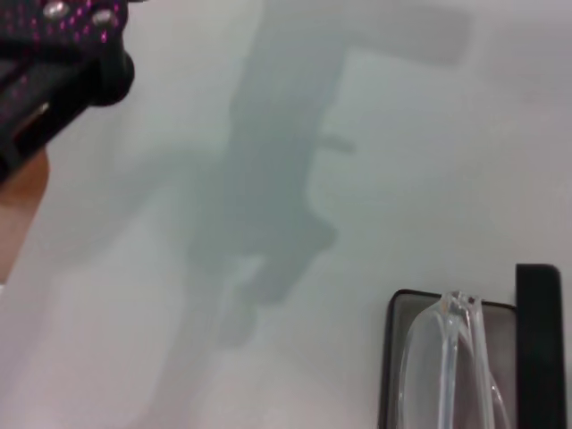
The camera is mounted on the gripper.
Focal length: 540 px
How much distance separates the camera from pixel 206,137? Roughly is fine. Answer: It's about 34 centimeters away.
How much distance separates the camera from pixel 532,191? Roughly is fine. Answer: It's about 33 centimeters away.
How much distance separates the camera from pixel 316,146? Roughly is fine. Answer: It's about 34 centimeters away.
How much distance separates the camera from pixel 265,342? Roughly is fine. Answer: It's about 29 centimeters away.
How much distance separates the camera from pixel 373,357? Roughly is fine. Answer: It's about 29 centimeters away.
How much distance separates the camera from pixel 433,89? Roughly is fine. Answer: It's about 35 centimeters away.
